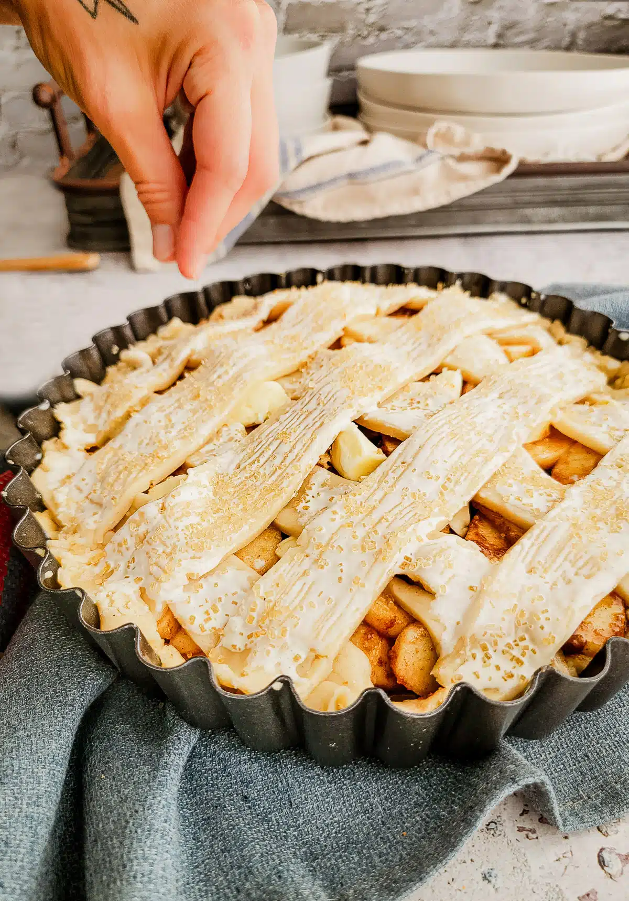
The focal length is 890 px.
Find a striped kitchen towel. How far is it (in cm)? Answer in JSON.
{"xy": [353, 179], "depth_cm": 58.8}
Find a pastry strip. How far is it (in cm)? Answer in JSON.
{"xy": [390, 524], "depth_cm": 33.9}
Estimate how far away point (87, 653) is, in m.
0.35
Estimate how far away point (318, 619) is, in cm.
32.2
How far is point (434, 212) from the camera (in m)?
0.61
